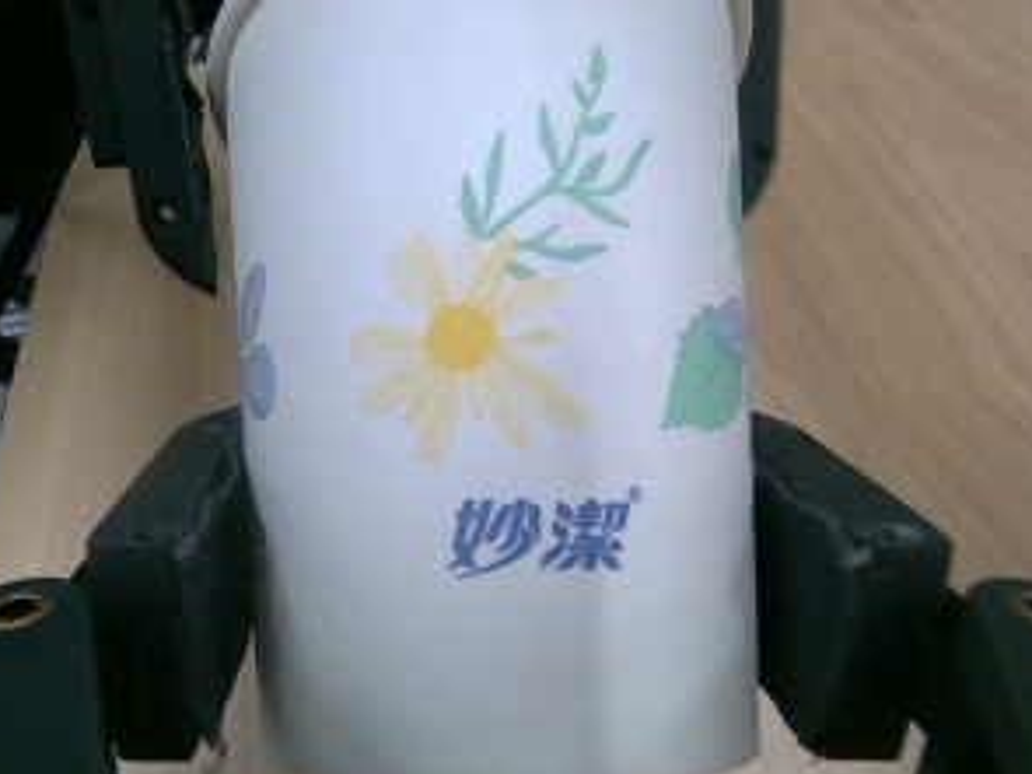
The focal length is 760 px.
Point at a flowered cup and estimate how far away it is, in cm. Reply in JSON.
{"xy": [484, 148], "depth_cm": 7.0}
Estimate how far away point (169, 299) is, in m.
0.293
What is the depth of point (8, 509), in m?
0.241
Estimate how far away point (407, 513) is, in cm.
7.2
